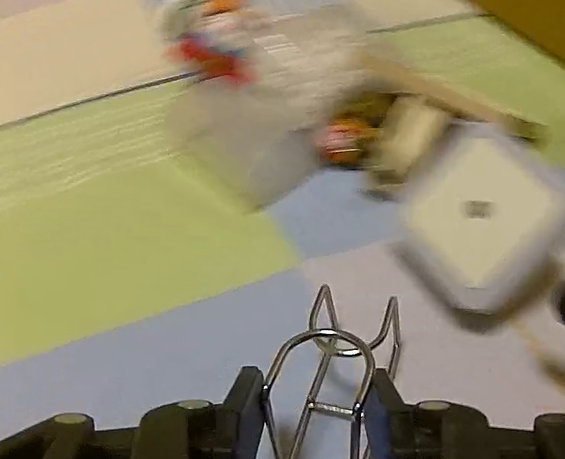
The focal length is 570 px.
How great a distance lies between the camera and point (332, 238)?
0.252m

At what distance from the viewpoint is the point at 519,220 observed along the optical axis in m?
0.197

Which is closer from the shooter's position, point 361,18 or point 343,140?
point 343,140

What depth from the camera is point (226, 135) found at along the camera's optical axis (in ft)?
0.953

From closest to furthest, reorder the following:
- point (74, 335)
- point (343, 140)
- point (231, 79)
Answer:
point (74, 335), point (343, 140), point (231, 79)

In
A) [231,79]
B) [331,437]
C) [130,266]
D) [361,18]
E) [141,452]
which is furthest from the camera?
[361,18]

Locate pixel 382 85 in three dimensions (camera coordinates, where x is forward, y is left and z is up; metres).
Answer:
(0.267, -0.048, 0.070)

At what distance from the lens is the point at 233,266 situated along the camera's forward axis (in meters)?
0.242

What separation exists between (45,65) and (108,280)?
0.206 meters

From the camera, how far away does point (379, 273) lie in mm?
237

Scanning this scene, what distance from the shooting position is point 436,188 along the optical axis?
22.1 centimetres

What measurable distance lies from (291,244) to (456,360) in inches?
3.45

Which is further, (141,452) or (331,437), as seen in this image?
(331,437)

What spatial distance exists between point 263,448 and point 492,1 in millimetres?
364

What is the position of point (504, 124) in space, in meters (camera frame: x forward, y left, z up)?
(0.232, -0.096, 0.046)

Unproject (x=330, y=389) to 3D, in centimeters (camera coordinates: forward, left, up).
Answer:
(20.1, -1.7, -5.8)

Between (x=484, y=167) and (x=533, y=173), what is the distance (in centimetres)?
2.0

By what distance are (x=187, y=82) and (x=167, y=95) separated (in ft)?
0.053

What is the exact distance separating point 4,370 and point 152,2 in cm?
31.5

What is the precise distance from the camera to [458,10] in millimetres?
405

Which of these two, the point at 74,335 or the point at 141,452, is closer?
the point at 141,452

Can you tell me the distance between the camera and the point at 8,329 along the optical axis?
221mm

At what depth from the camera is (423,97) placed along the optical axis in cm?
25.2
